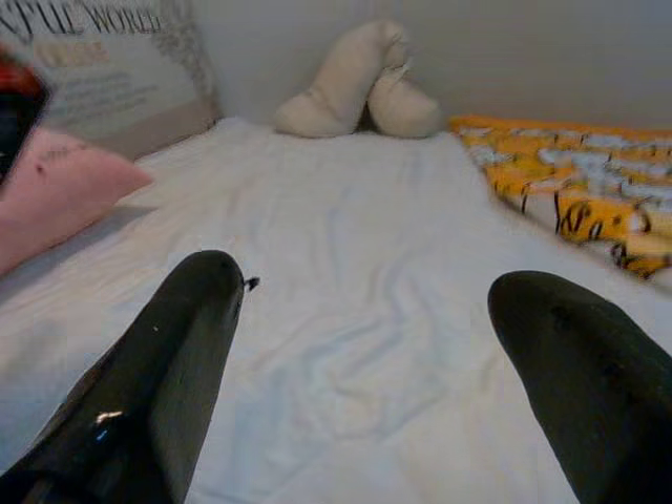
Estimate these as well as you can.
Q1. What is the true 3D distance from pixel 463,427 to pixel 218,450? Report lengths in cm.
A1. ~17.6 cm

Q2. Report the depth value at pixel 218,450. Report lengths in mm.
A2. Roughly 299 mm.

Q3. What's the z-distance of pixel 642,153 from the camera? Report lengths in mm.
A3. About 984 mm from the camera.

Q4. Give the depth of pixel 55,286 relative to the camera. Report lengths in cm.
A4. That's 47.8 cm.

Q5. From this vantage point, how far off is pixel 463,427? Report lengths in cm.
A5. Approximately 31.1 cm.

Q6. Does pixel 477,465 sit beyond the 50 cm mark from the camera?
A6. no

